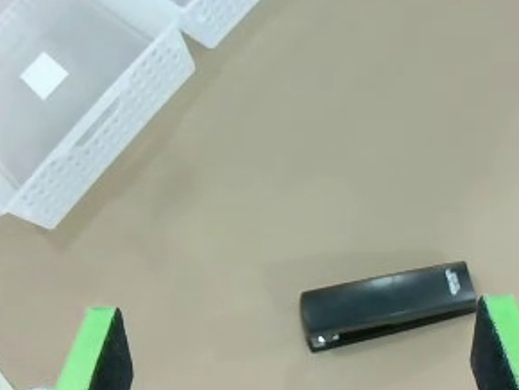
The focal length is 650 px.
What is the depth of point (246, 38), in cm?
57.6
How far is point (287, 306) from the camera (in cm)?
45.9
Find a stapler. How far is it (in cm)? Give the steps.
Pixel: (392, 305)
Edge pixels: (301, 324), (471, 282)
Span in pixels = sqrt((471 - 301)^2 + (324 - 282)^2) = 175 px
Real span: about 11.4 cm
Depth = focal length * real span / span in pixels = 650 * 11.4 / 175 = 42.3 cm
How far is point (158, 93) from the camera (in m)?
0.547
